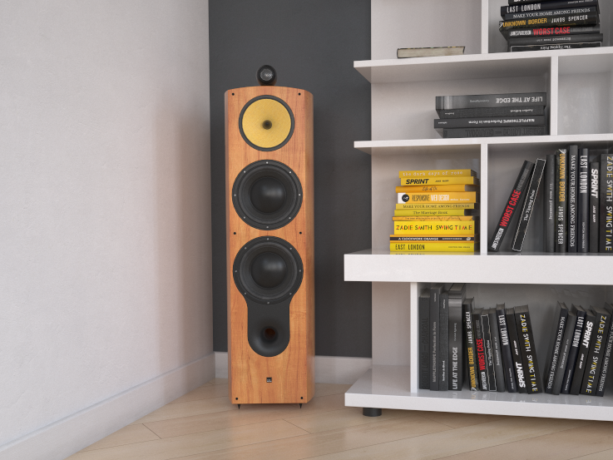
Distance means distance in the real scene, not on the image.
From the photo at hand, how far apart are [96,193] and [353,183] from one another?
97 centimetres

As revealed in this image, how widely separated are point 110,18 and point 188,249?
0.84 m

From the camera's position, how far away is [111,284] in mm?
2136

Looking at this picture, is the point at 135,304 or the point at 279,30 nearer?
the point at 135,304

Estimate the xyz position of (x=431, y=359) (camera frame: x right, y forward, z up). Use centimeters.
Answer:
(38, 223, -40)

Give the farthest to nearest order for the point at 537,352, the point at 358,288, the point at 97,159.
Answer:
1. the point at 358,288
2. the point at 537,352
3. the point at 97,159

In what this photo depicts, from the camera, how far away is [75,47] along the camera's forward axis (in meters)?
1.98

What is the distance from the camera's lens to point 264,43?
276cm

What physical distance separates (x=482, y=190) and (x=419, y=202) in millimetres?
223

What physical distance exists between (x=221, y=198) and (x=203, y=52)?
540mm

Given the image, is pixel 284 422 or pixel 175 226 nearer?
pixel 284 422

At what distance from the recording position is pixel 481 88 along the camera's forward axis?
8.29 feet

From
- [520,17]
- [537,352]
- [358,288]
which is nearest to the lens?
[520,17]

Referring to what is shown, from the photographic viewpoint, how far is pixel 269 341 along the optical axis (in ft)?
7.66

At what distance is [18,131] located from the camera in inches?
68.9

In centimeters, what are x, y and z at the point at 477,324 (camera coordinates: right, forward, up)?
(52, 221, -29)

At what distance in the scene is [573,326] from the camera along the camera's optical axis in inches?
83.9

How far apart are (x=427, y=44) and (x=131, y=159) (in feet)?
3.57

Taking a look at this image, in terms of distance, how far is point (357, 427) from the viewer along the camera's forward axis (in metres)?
2.11

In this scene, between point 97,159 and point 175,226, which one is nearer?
point 97,159

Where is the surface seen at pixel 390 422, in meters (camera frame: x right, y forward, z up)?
(0.25, 2.17, -0.57)

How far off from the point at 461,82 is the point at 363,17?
429 millimetres

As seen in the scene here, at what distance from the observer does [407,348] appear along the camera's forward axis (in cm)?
261
